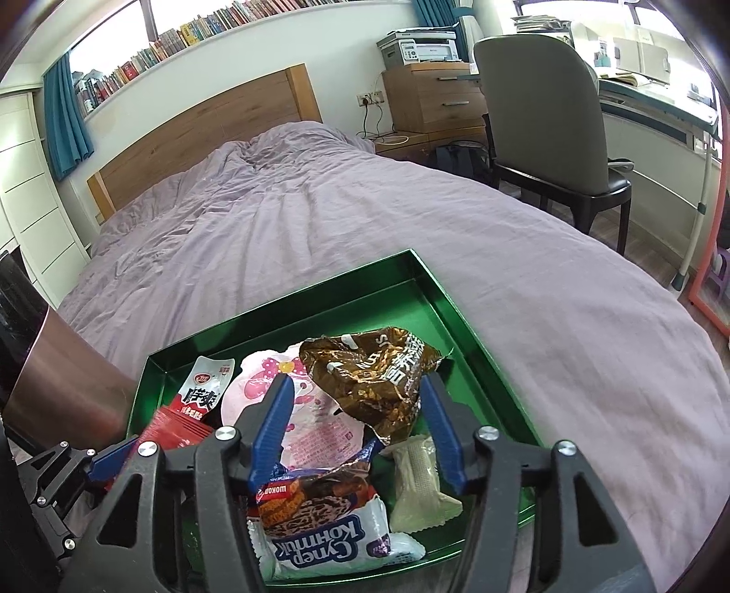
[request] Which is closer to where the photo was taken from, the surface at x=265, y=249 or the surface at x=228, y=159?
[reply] The surface at x=265, y=249.
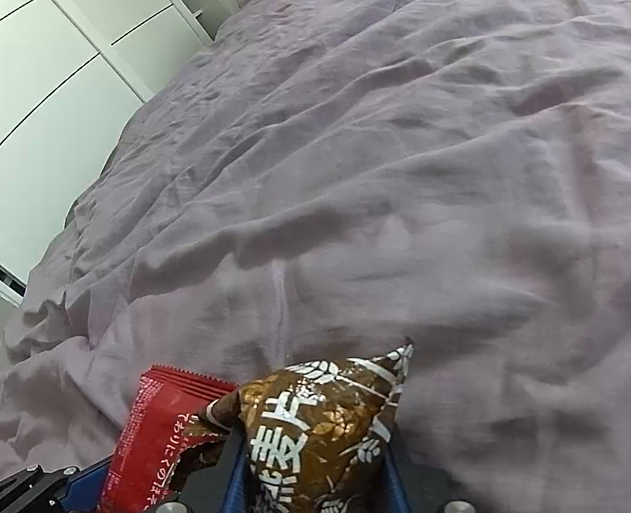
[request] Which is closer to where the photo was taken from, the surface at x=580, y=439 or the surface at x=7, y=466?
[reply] The surface at x=580, y=439.
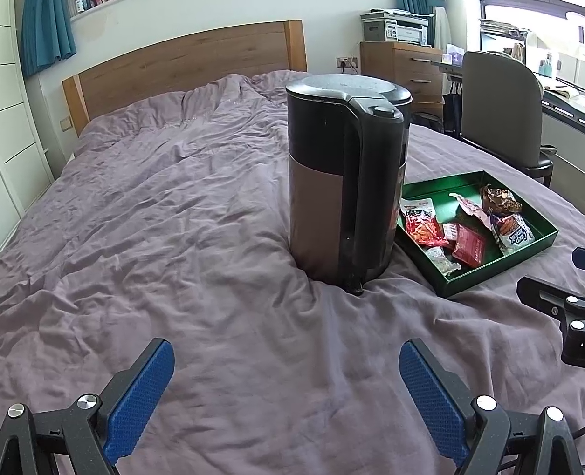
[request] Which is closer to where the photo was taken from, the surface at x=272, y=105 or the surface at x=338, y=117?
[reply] The surface at x=338, y=117.
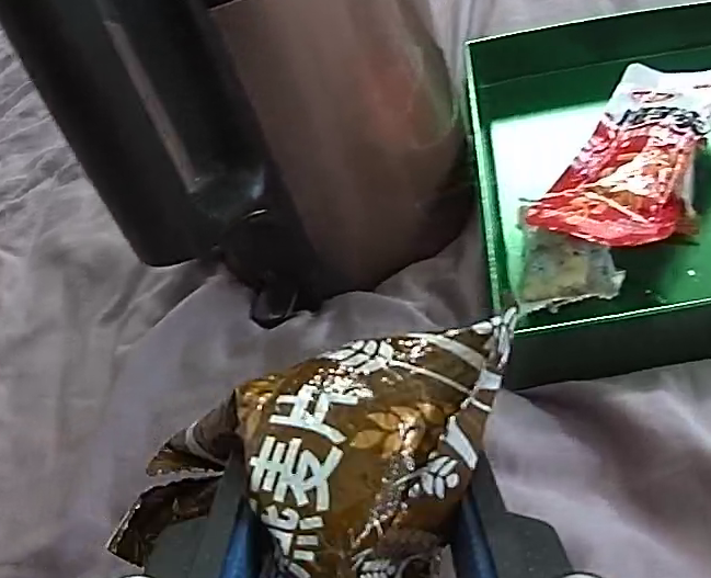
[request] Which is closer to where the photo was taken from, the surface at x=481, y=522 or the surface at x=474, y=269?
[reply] The surface at x=481, y=522.
